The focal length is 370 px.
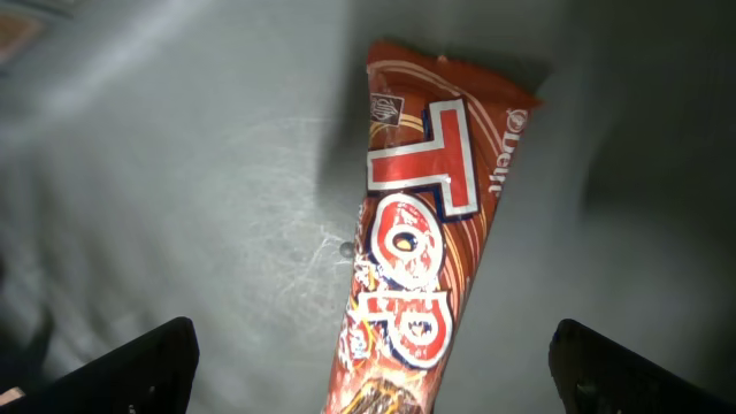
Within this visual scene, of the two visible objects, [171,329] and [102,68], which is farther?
[102,68]

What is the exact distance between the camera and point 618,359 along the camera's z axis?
2.81 inches

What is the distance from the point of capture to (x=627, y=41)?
102 mm

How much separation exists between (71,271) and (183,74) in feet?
0.36

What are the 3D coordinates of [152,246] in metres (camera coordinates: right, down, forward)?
(-0.090, 0.016, 0.154)

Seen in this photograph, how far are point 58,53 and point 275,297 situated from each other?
117 mm

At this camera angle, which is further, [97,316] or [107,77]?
[97,316]

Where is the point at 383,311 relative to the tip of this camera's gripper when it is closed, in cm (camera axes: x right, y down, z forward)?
(0.5, -0.4, 1.1)

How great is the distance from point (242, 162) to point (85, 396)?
3.39 inches

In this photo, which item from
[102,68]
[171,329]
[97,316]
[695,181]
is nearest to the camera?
[171,329]

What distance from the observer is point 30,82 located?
5.36 inches

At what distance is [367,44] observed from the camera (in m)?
0.11

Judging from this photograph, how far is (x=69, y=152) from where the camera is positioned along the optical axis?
146 millimetres

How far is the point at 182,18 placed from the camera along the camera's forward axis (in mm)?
122

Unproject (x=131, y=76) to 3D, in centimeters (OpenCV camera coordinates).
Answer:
(-8.5, -4.7, 13.2)

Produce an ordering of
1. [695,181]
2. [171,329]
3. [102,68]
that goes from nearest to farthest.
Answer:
[171,329]
[695,181]
[102,68]

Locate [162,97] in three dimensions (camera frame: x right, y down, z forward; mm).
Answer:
(-74, -39, 132)

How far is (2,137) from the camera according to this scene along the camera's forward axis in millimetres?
148

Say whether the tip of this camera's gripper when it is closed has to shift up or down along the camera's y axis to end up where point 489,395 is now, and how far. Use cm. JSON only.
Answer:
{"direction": "down", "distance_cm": 3.9}

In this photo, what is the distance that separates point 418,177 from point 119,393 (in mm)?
81

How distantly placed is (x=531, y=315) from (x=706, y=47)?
93 mm

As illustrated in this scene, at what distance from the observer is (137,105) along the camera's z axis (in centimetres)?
13.5

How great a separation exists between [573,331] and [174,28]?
0.15 m

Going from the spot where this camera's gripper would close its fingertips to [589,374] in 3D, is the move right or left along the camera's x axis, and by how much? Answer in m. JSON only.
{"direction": "right", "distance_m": 0.048}

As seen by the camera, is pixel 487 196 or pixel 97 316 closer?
pixel 487 196

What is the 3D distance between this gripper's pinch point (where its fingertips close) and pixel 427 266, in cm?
2.6

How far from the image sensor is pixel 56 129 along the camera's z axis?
143 millimetres
